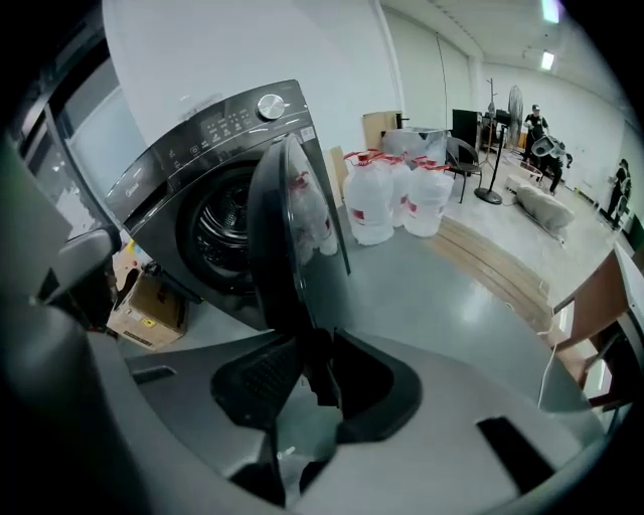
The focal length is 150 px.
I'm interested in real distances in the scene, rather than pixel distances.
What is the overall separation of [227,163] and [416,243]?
108.1cm

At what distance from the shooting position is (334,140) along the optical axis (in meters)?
1.19

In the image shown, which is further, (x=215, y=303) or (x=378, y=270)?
(x=378, y=270)

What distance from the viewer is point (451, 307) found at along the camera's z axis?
23.91 inches

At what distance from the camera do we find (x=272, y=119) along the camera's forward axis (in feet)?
0.91

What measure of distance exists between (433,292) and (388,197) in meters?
0.57

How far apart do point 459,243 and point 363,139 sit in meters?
1.31

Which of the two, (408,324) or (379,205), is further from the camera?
(379,205)

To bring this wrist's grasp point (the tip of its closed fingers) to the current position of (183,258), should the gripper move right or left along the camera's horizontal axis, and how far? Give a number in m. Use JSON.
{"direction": "left", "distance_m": 0.404}

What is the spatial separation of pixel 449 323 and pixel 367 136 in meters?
1.72

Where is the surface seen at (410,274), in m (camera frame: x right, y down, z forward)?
(0.488, 0.113, 0.787)

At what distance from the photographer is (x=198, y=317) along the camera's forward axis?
34.91 inches

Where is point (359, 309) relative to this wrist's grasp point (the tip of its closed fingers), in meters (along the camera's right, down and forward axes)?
(0.184, 0.220, 0.606)

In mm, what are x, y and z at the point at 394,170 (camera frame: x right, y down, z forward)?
(468, -553, 870)

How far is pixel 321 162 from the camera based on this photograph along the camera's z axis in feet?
1.38

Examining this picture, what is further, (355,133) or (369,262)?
(355,133)

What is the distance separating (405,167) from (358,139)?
2.371 feet

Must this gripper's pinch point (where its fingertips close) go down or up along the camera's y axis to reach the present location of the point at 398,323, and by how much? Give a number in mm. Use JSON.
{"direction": "down", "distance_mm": 272}

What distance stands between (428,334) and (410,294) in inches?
8.63

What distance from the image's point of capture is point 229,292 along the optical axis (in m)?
0.51

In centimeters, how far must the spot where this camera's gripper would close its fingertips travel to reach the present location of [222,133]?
41.7

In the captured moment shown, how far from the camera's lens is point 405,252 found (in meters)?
0.90

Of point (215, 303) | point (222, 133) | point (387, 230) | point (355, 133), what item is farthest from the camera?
point (355, 133)

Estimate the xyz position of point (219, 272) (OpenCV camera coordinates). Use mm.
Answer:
(-374, 64, 479)

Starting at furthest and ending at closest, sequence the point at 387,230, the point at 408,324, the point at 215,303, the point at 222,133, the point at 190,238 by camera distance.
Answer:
the point at 387,230 → the point at 408,324 → the point at 215,303 → the point at 190,238 → the point at 222,133

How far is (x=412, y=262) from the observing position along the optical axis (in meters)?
0.84

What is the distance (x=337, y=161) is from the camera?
127.3 cm
